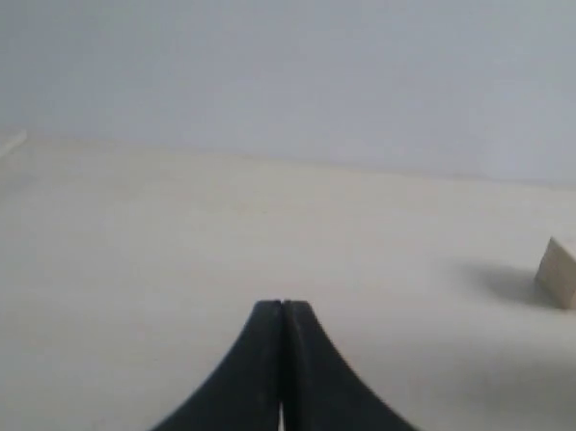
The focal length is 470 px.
Give the along-axis distance from the fingertip plane to the pale cube at (565,275). I need it in inches. Reply in plain English.

I'd say 12.0 inches.

Is the pale cube at (565,275) positioned to the left or right of the gripper in this frame? Reply in plain English.

Right, as far as I can tell.

